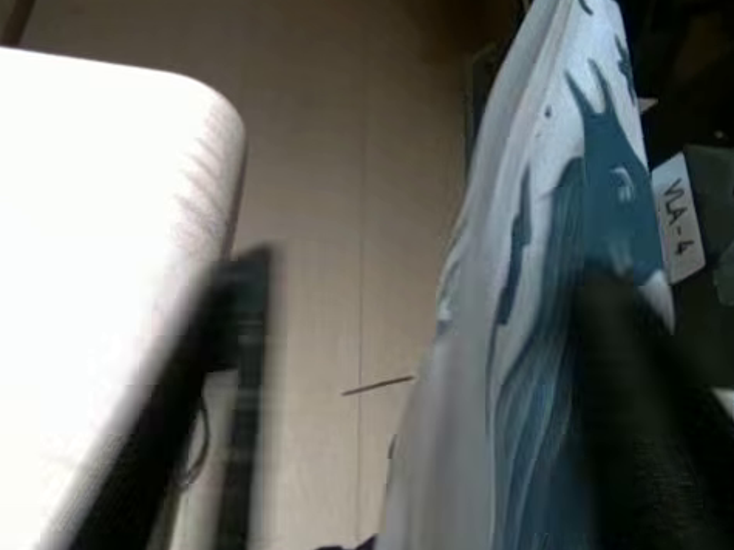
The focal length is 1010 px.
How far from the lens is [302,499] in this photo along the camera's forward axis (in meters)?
1.13

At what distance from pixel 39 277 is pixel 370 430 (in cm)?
84.9

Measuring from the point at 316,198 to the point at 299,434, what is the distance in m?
0.39

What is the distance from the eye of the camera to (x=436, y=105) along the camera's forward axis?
1.61 meters

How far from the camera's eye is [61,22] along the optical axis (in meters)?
1.54

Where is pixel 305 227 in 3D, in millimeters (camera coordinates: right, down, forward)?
(-87, -64, 1389)

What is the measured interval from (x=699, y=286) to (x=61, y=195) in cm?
27.7

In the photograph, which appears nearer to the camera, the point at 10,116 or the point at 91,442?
the point at 91,442

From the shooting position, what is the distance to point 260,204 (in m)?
1.39

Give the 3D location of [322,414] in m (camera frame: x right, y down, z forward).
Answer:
(-0.055, 0.169, 1.201)

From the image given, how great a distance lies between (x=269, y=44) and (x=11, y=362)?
1.34m

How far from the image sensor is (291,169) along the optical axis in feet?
4.79

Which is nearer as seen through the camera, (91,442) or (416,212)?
(91,442)

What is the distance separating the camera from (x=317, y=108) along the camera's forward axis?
5.127ft

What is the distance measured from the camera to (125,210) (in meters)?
0.42

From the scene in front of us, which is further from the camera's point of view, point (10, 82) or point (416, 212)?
point (416, 212)

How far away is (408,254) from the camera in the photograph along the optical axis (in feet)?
4.59

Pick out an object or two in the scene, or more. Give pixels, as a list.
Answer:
- printed bag [540, 362]
